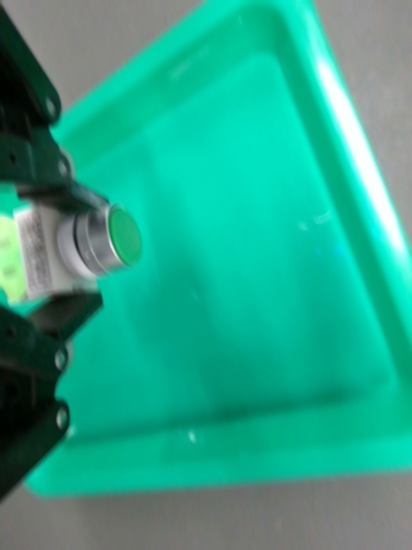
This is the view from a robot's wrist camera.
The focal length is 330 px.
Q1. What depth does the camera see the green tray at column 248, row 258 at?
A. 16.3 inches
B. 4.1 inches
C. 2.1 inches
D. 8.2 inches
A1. D

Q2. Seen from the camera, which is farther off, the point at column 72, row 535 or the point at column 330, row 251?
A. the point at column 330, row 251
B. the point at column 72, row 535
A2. B

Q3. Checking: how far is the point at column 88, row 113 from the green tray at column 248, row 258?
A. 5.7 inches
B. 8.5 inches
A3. A

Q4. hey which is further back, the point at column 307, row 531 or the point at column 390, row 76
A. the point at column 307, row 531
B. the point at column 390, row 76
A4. A

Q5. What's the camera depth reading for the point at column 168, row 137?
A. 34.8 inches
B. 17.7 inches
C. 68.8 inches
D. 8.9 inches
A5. D

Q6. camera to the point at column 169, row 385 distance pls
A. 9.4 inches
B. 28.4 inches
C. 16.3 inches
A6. A

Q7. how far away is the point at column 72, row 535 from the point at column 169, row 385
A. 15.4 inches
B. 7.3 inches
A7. B

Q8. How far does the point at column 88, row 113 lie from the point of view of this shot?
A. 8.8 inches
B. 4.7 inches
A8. A

